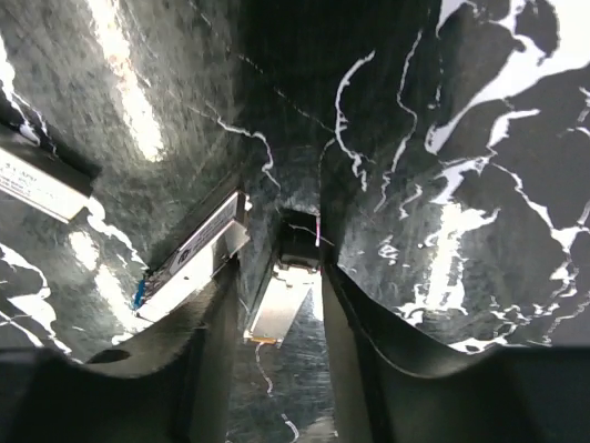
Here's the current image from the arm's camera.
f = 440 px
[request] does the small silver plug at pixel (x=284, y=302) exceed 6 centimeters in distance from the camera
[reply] Yes.
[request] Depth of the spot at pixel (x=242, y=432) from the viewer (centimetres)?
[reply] 25.0 centimeters.
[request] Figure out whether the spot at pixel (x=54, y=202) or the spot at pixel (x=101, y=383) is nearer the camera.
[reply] The spot at pixel (x=101, y=383).
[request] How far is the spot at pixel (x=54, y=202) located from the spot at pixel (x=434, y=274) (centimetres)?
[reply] 12.3 centimeters.
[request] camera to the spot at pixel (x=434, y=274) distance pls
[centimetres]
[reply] 15.3 centimeters.
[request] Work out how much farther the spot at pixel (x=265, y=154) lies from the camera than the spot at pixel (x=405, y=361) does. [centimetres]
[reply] 4.7 centimeters.
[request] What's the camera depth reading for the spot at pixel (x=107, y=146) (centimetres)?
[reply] 11.4 centimeters.
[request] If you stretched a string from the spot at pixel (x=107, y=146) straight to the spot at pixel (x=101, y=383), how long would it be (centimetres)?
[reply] 8.6 centimeters.
